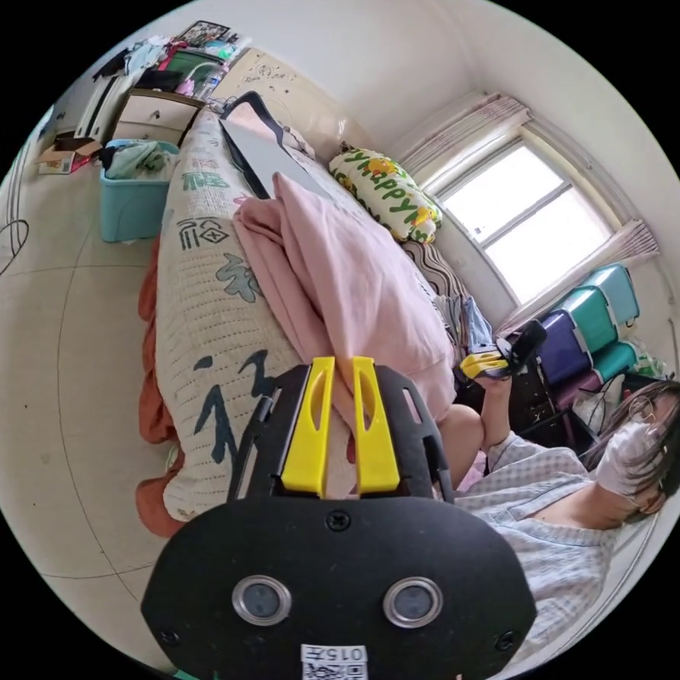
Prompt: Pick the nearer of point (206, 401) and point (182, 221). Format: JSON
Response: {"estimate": "point (206, 401)"}

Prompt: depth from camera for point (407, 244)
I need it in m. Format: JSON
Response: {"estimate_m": 1.822}

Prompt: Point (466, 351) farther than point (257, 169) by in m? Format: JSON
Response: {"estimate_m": 0.507}

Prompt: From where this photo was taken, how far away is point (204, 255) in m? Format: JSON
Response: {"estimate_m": 0.231}

